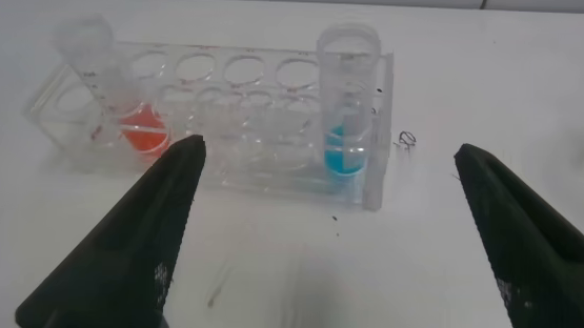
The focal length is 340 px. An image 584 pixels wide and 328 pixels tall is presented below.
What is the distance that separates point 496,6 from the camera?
359 mm

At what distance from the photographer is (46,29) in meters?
0.432

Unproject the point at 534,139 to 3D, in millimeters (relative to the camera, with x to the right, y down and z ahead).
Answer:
(193, -20, 265)

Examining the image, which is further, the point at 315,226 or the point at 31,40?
the point at 31,40

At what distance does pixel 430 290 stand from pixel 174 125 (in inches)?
8.09

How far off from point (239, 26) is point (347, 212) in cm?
26.2

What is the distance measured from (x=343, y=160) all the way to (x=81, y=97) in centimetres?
29.3

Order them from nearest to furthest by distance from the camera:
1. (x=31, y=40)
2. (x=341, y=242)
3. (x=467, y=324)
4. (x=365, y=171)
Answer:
(x=467, y=324)
(x=341, y=242)
(x=365, y=171)
(x=31, y=40)

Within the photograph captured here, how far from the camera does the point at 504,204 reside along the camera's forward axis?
8.7cm

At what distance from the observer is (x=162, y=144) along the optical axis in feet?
0.814

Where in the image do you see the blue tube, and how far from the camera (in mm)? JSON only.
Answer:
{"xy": [344, 104], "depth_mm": 181}

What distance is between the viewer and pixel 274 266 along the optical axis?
0.228 meters

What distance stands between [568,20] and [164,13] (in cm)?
45.0

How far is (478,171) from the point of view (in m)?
0.100

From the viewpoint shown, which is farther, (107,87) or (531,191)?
(107,87)

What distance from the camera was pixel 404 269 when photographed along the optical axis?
8.55 inches

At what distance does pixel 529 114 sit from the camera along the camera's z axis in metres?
0.279

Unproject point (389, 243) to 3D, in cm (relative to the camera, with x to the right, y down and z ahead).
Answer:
(6.6, 5.4, 22.8)
